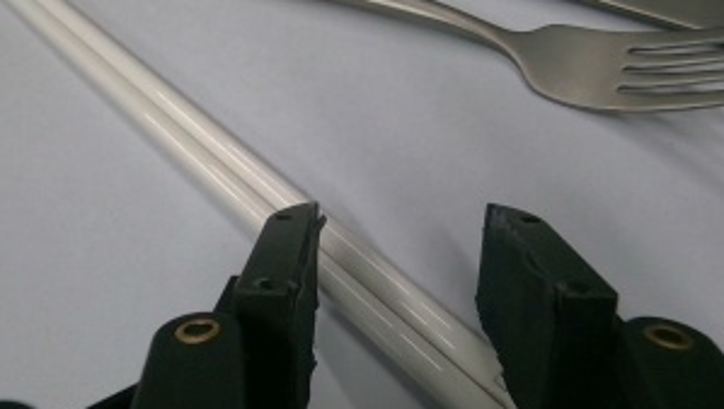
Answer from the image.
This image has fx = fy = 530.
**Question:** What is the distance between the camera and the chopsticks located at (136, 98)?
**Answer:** 5.2 in

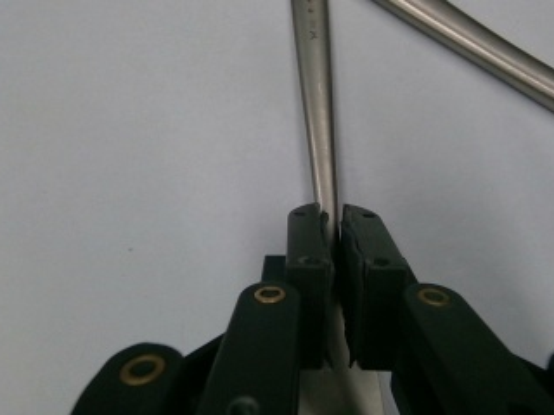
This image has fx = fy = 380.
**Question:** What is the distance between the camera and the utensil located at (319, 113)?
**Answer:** 4.7 in

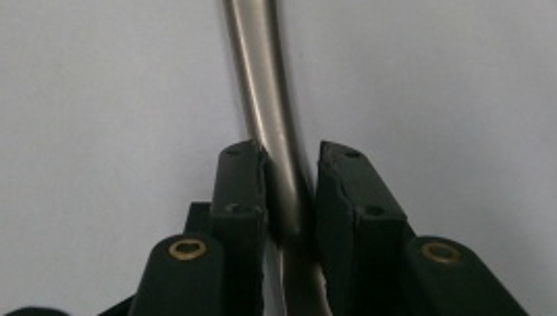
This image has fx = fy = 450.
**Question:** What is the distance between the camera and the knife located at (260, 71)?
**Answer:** 4.5 in

